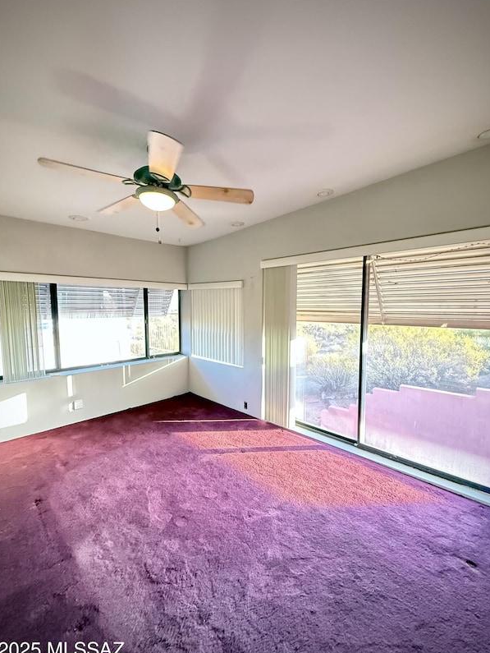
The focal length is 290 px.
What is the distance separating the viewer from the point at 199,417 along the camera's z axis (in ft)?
13.3

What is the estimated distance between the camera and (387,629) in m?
1.42

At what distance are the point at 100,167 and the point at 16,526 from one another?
2703 mm

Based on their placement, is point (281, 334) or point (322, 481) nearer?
point (322, 481)

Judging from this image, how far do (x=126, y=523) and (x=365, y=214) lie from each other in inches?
130

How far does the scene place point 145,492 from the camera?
2470 mm

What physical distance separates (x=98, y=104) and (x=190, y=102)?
48cm

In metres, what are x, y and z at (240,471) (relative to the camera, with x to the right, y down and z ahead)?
(-0.04, 1.40, 2.77)

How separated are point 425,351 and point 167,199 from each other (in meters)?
2.56

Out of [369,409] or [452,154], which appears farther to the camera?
[369,409]

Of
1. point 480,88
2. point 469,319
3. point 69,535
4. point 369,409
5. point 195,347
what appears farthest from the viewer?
point 195,347

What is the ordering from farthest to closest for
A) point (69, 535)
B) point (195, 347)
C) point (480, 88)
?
point (195, 347), point (69, 535), point (480, 88)

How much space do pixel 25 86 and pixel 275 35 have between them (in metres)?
1.20

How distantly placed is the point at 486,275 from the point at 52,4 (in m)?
3.01

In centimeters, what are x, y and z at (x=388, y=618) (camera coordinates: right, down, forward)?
(74, 151, 147)

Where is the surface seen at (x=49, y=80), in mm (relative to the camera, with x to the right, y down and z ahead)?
(-920, -1156, 1377)

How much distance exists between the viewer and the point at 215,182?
246 centimetres

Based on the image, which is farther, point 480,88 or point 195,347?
point 195,347

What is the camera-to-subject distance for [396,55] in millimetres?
1312

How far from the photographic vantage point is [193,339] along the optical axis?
500 centimetres

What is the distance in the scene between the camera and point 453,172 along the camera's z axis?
2.27 metres

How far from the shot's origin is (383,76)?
142 centimetres

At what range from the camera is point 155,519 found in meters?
2.15
